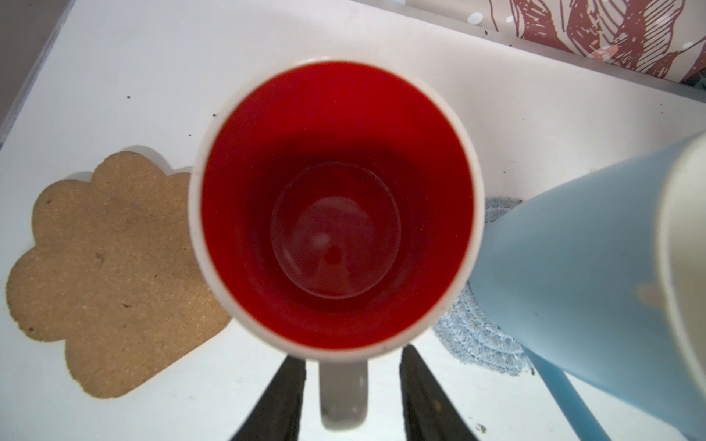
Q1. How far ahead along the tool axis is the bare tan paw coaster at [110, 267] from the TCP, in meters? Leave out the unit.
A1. 0.054

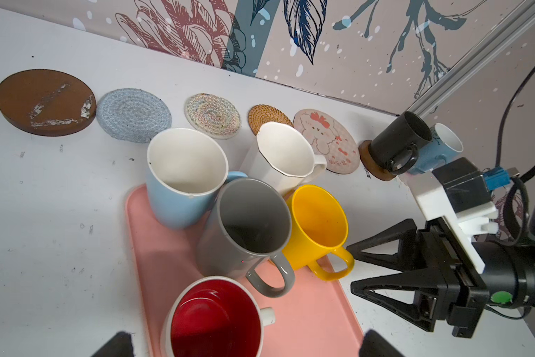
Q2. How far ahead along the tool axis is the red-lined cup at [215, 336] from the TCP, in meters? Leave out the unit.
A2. 0.117

